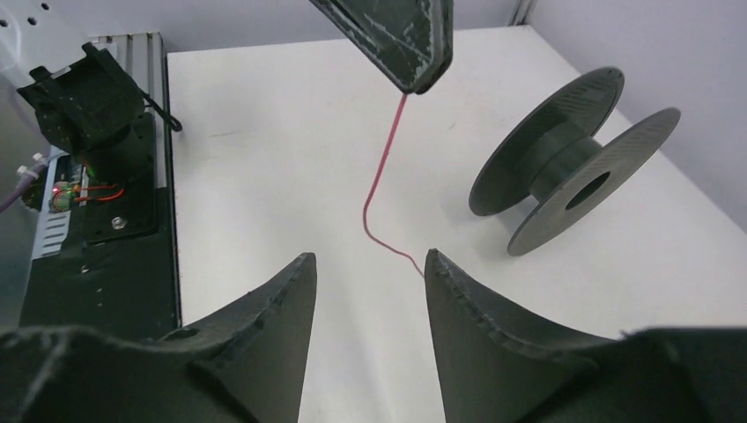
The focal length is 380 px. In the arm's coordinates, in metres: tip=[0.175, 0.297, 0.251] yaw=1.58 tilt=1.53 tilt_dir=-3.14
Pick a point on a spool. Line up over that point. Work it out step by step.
Spool: pixel (551, 165)
Going straight down, the gripper lands at: (343, 388)
Error right in the picture ≈ 0.186 m
Error up in the picture ≈ 0.173 m
Picture right, in the arm's axes = (cos(yaw), sin(yaw)) = (cos(1.58), sin(1.58)) = (-0.009, 1.000)
Picture up, in the arm's axes = (-sin(yaw), cos(yaw)) = (-1.000, -0.009)
Move = error right · picture right + error up · picture up = 0.186 · (-0.009, 1.000) + 0.173 · (-1.000, -0.009) = (-0.175, 0.184) m
New position = tip + move = (0.175, 0.297) + (-0.175, 0.184) = (0.000, 0.481) m
Distance to move = √((-0.175)² + 0.184²) = 0.254 m
Already lined up (within 0.02 m)? 0.254 ≥ 0.02, so no
